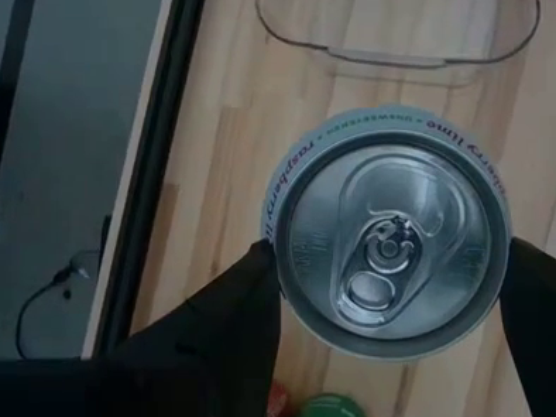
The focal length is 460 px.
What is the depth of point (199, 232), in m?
0.398
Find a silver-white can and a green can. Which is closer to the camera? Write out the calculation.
Silver-white can: at (387, 225), depth ≈ 10.1 cm
Green can: at (330, 414), depth ≈ 34.0 cm
Comparison: 10.1 < 34.0
Closer to the camera: silver-white can
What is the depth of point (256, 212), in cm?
39.0
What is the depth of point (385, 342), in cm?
10.6
